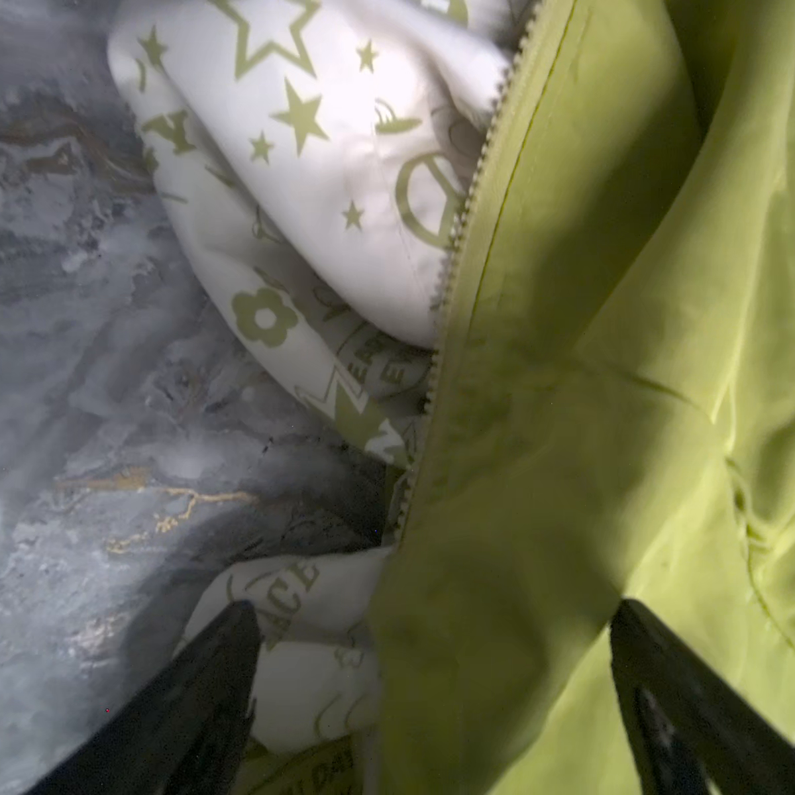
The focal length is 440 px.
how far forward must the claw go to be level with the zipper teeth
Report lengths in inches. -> 2.2
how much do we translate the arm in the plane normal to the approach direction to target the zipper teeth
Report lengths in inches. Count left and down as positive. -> (-0.1, -2.1)
